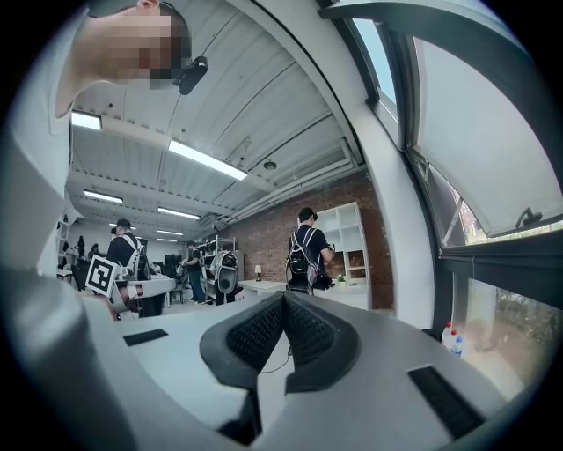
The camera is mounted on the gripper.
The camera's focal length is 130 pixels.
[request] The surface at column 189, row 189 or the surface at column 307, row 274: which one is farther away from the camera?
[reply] the surface at column 189, row 189
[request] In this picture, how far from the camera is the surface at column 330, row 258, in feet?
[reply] approximately 4.3 feet
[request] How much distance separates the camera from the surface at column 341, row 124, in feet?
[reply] approximately 4.5 feet
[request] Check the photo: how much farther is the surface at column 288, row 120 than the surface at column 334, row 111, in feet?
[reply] approximately 0.9 feet
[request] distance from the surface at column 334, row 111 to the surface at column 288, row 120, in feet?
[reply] approximately 1.9 feet
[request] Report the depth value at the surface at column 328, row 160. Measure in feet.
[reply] approximately 7.4 feet
